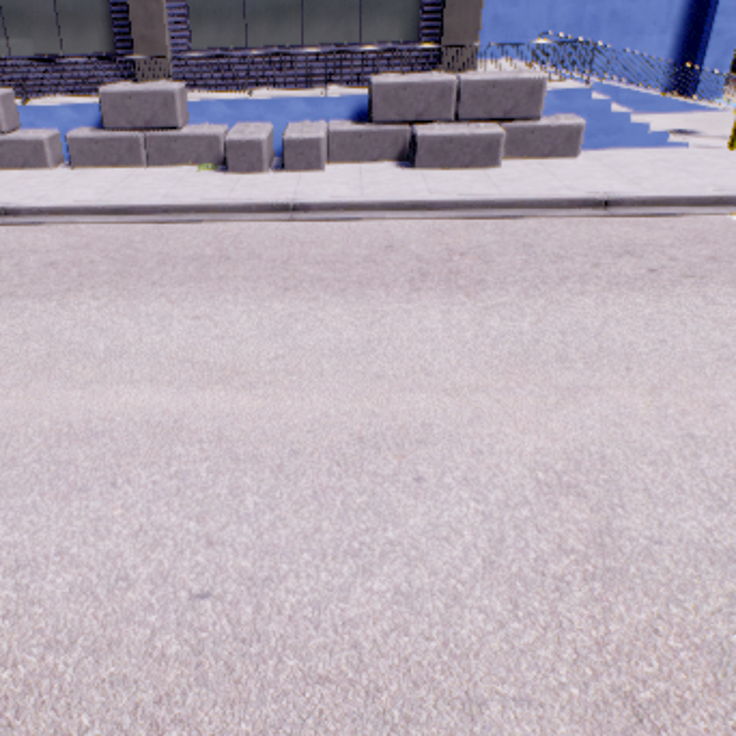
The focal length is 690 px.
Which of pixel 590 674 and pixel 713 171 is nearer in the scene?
pixel 590 674

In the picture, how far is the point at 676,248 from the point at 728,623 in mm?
8577

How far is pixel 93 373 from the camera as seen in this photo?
774 centimetres

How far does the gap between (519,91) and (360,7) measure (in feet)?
16.1

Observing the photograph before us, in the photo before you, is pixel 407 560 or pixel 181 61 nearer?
pixel 407 560

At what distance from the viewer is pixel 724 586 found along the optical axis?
16.9 ft

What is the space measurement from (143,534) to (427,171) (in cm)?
1295

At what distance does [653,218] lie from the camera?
45.4ft

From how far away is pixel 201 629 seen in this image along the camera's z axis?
14.6 feet

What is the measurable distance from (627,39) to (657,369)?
889 inches

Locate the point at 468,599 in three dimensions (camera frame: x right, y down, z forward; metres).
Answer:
(0.68, 1.64, 4.87)

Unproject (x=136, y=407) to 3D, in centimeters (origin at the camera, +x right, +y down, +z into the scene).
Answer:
(-249, 43, 707)

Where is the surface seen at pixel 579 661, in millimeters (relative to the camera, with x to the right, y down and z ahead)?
(1313, 1872, 4455)

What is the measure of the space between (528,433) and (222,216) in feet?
29.3

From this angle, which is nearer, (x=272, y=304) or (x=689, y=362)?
(x=689, y=362)

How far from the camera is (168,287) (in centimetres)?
1032

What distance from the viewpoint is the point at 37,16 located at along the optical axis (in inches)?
709

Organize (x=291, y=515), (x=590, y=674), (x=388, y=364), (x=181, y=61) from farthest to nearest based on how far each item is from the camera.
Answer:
(x=181, y=61), (x=388, y=364), (x=291, y=515), (x=590, y=674)

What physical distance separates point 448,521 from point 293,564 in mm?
1342

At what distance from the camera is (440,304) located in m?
9.86

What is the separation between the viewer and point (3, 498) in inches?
220

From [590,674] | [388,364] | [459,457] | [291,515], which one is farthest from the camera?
[388,364]

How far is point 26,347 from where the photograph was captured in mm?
8316
